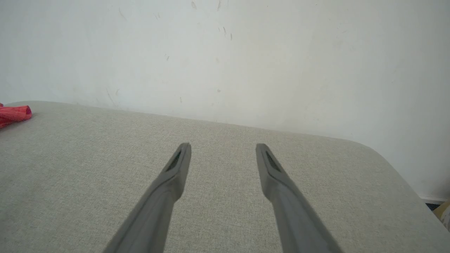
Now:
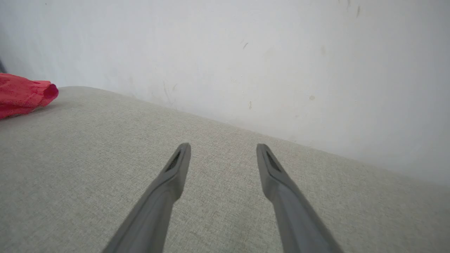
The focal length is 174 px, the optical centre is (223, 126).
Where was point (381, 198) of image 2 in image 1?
[244, 139]
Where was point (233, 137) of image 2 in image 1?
[166, 122]
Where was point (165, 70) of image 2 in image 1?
[106, 79]
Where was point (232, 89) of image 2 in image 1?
[165, 89]
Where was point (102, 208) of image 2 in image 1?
[92, 166]
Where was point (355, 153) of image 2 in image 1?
[251, 122]
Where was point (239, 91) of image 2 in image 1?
[171, 91]
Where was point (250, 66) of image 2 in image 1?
[174, 72]
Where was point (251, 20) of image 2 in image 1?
[169, 42]
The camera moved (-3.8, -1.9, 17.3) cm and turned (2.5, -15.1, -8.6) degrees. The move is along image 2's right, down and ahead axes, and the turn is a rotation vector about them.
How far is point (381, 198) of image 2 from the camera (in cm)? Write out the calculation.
In image 1: (244, 139)
Lens distortion: too large to triangulate
Depth ≈ 18.5 cm
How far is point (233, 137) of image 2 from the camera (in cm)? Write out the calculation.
In image 1: (166, 122)
Lens distortion: small
Corrected for the turn = (166, 122) rotated by (-2.5, 15.1, 8.6) degrees = (214, 125)
Parallax in x = 214 - 233 = -19 px
Pixels from centre = 214 - 223 = -9 px
Depth = (focal length × move right - pixels from centre × move ahead) / parallax = (174 × (-3.8) - (-9) × 17.3) / (-19) = (-661.2 - (-155.7)) / (-19) = -505.5 / (-19) = 26.6 cm
